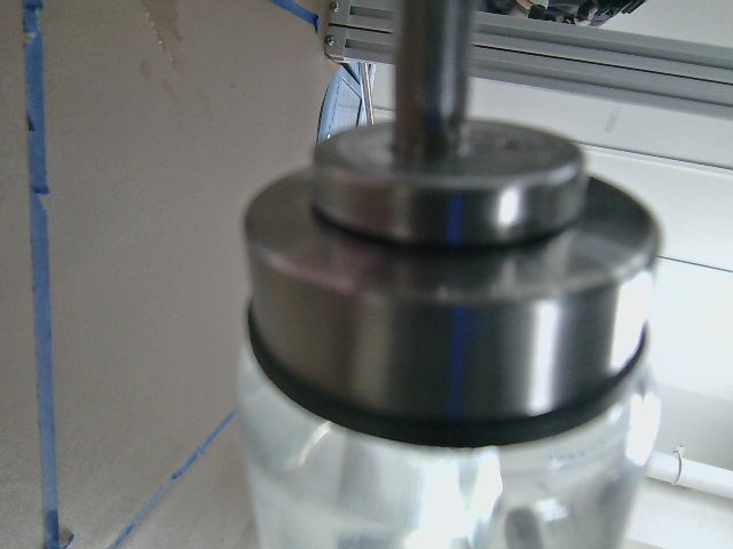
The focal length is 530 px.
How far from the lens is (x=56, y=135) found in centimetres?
25.3

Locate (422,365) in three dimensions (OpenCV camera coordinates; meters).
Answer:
(0.026, 0.045, 0.255)

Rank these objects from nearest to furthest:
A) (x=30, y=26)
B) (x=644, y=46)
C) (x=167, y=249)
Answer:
(x=30, y=26) → (x=167, y=249) → (x=644, y=46)

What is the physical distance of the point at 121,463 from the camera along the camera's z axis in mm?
371

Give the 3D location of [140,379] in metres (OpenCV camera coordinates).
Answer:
(-0.160, 0.075, 0.372)

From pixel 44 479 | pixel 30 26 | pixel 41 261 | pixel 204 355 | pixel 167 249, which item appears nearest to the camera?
pixel 30 26

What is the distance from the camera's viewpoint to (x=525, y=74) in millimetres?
525

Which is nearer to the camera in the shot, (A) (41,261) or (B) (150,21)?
(A) (41,261)

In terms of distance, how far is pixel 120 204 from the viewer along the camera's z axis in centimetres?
31.0

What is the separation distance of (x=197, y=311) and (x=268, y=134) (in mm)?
177

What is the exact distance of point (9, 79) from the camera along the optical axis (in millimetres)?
221

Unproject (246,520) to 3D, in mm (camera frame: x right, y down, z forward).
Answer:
(-158, 324, 690)

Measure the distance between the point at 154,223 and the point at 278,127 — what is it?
0.20m

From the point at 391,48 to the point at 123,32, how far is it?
327mm

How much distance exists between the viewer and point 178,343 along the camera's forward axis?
41.2 cm

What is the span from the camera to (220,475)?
56.7 centimetres

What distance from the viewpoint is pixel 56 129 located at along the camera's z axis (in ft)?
0.83

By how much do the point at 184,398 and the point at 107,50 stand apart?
0.924ft

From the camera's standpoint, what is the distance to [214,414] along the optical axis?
0.51 meters

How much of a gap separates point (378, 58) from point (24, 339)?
0.43 m

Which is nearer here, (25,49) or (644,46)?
(25,49)

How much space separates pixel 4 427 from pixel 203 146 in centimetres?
21.7

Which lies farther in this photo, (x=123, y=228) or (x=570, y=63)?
(x=570, y=63)
